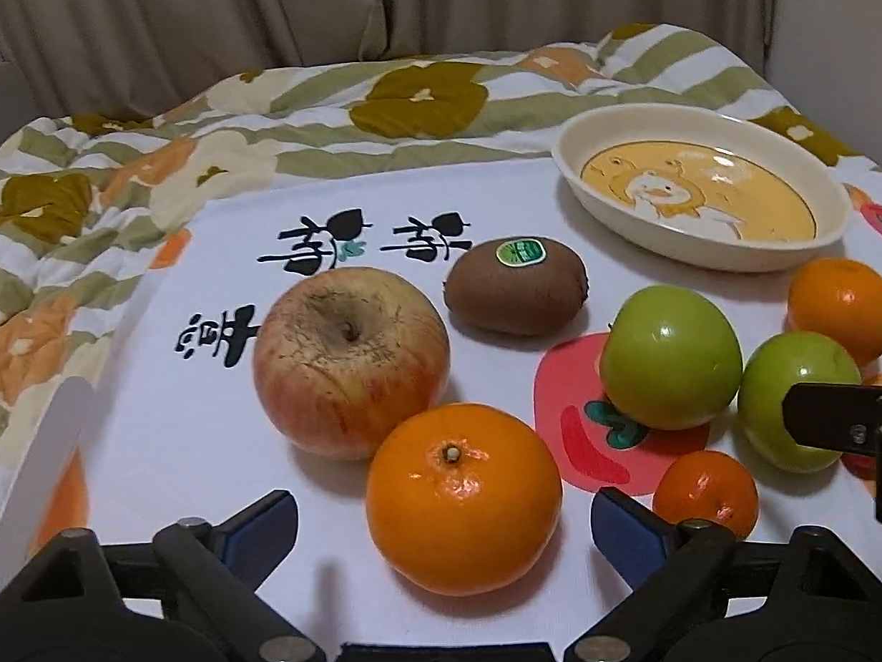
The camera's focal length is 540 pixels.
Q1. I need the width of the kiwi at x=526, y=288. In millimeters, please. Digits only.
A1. 44

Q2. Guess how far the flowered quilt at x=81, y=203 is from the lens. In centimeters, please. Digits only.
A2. 83.9

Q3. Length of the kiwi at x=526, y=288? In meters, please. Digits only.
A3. 0.063

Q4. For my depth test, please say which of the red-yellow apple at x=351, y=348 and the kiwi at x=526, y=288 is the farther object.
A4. kiwi

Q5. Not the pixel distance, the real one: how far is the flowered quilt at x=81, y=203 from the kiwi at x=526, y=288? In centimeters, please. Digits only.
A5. 102.0

